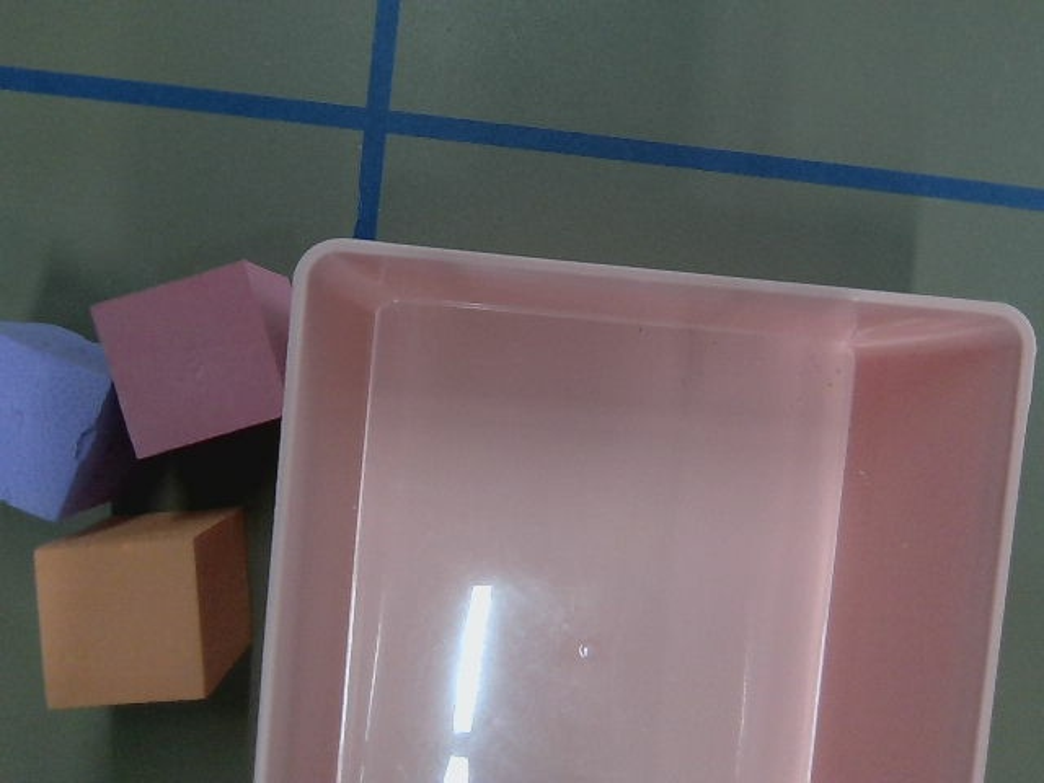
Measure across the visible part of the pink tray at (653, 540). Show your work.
Real size: about 25.3 cm
Edges: (277, 509), (1008, 569)
Apparent size = sqrt((1008 - 277)^2 + (569 - 509)^2) = 733 px
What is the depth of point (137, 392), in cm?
28.2
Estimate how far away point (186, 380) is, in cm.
28.3
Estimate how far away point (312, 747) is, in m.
0.302
